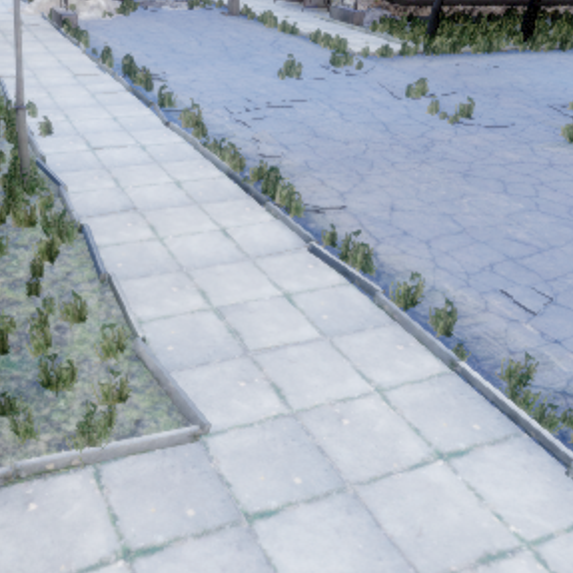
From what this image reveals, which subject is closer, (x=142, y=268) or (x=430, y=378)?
(x=430, y=378)

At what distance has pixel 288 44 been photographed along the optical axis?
23.3 meters

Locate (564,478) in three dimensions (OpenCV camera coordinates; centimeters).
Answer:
(243, 172, 607)

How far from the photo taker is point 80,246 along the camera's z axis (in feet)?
28.7

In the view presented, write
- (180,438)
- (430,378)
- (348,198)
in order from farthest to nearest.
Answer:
1. (348,198)
2. (430,378)
3. (180,438)

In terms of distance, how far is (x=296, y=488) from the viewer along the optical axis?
5492mm

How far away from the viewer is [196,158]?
1228 cm

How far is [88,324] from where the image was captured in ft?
23.5

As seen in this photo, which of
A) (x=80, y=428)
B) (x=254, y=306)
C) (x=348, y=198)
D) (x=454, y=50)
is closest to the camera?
(x=80, y=428)

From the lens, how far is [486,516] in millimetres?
5543

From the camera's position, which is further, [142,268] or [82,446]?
[142,268]

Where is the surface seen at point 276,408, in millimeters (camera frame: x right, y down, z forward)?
(-137, 1211, 6348)

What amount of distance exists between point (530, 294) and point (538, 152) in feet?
22.1

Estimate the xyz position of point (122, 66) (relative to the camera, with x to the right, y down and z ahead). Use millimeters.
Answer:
(-4591, -6044, 17294)

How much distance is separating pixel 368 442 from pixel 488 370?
1978 millimetres

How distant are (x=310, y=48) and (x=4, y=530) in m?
21.2

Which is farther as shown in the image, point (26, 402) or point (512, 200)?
point (512, 200)

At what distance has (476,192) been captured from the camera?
12.1 m

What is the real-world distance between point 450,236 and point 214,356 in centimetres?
497

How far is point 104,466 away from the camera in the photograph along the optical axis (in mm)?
5375

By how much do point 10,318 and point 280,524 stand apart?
375 cm

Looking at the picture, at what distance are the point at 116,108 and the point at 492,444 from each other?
38.4 ft

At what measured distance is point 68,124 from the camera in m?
13.3
